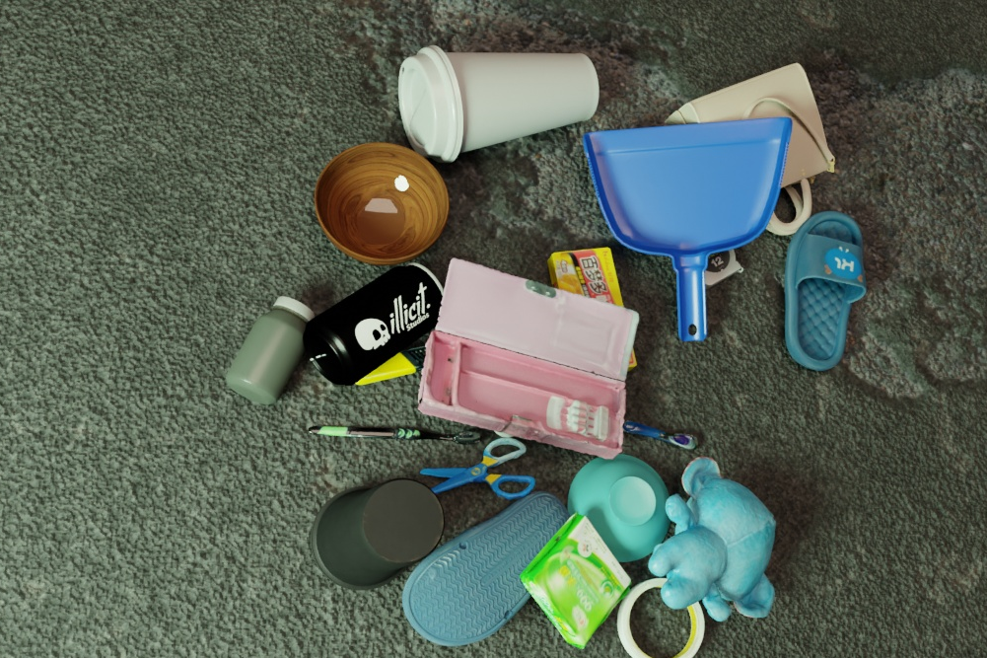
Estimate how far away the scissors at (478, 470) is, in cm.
98.3
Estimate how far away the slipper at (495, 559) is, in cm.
94.1
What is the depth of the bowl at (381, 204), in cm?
102.6
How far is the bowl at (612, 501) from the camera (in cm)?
99.6
